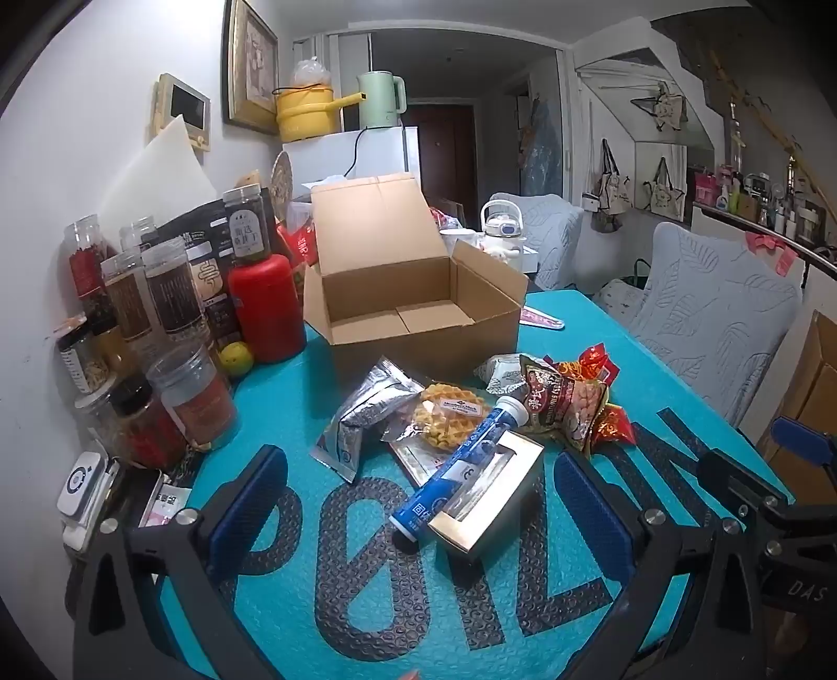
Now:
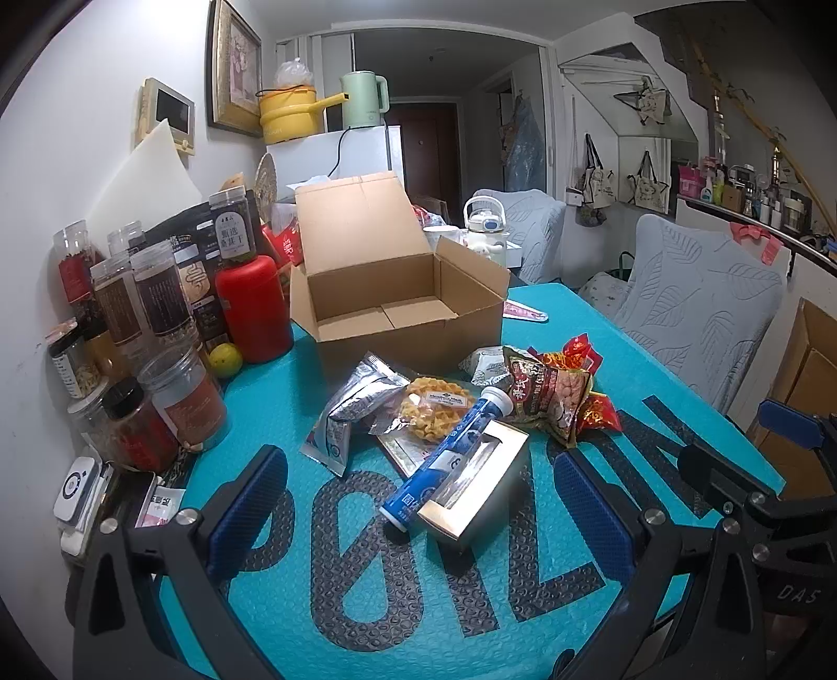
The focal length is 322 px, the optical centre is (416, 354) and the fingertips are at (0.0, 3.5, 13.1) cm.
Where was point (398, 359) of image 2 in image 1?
[412, 364]
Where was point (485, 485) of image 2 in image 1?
[498, 497]
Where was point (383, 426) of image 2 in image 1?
[396, 432]
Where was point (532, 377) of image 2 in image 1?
[549, 388]
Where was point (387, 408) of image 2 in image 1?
[401, 414]
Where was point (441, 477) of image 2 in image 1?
[453, 487]
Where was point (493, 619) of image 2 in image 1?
[500, 633]
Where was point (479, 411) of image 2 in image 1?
[494, 421]
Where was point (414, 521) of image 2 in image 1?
[424, 531]
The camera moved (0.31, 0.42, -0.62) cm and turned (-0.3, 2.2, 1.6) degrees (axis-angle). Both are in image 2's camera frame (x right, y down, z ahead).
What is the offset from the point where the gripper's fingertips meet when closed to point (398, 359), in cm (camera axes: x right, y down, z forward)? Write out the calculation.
In image 1: (412, 364)
Lens distortion: small
Without the rotation = (412, 364) rotated by (0.3, -2.2, -1.6) degrees = (400, 363)
Shift in y = 363 - 359 = 4 px, too small to triangulate
Depth by eye ≈ 37.0 cm
Right of the camera = (x - centre x) × depth / focal length = (398 - 416) × 37.0 / 322 = -2.1 cm
Down from the camera = (y - centre y) × depth / focal length = (359 - 354) × 37.0 / 322 = 0.6 cm
From the fingertips = (right, down, depth) - fingertips = (-2.1, 0.6, 37.0) - (0.0, 3.5, 13.1) = (-2.1, -2.9, 23.9) cm
Would the fingertips close on that exact spot? no
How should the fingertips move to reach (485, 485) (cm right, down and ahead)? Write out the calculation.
In image 1: (498, 497)
Lens distortion: small
Without the rotation = (498, 497) rotated by (0.3, -2.2, -1.6) degrees = (489, 492)
Shift in y = 492 - 485 = 7 px, too small to triangulate
Depth by eye ≈ 21.2 cm
Right of the camera ≈ 4.9 cm
Down from the camera ≈ 9.3 cm
From the fingertips = (right, down, depth) - fingertips = (4.9, 9.3, 21.2) - (0.0, 3.5, 13.1) = (4.9, 5.8, 8.1) cm
Would the fingertips close on that exact spot? no
